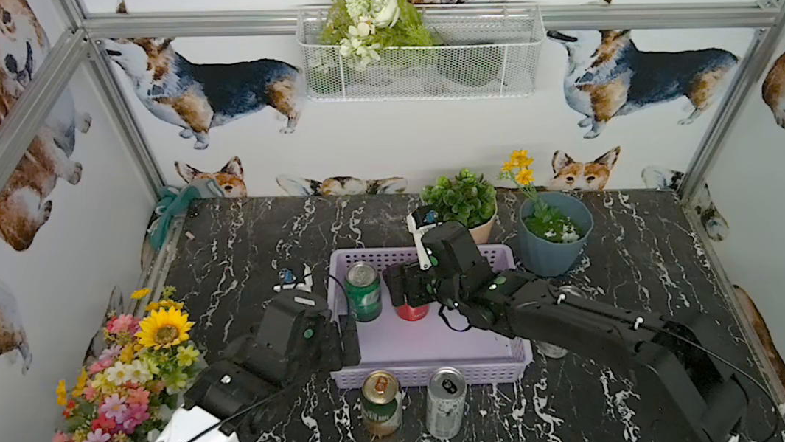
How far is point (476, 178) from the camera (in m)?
1.064
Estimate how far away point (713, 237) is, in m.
1.208
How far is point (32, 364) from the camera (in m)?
0.811
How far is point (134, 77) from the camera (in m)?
1.039
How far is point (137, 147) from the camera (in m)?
1.119
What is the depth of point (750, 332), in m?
1.073
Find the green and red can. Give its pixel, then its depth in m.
(380, 399), 0.824 m
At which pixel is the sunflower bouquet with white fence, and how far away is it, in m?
(143, 369), 0.779 m
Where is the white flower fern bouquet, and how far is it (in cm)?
(374, 15), 79.6 cm
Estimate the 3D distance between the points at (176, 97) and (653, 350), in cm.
95.9
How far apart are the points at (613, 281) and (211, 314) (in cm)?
78.7
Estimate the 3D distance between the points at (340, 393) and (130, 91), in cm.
69.9
